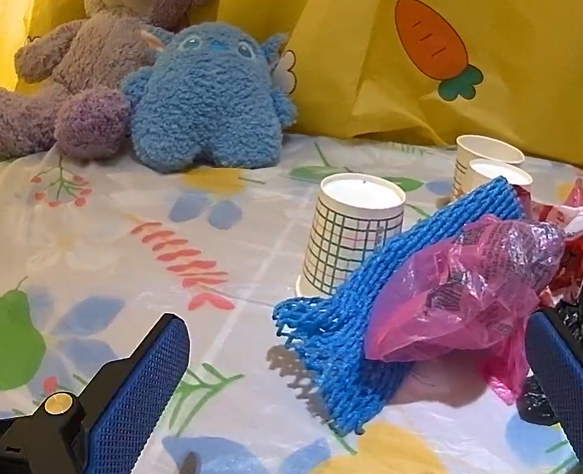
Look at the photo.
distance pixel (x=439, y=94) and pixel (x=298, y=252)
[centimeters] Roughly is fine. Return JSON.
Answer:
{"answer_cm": 36}
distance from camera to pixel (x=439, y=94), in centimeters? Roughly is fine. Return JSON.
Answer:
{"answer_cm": 54}
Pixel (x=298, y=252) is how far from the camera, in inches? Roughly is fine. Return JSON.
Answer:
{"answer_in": 13}
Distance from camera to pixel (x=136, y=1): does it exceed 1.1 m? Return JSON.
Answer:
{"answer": false}
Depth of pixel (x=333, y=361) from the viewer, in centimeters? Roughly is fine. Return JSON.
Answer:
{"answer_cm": 19}
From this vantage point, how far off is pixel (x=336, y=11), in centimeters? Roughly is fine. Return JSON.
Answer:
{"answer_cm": 41}
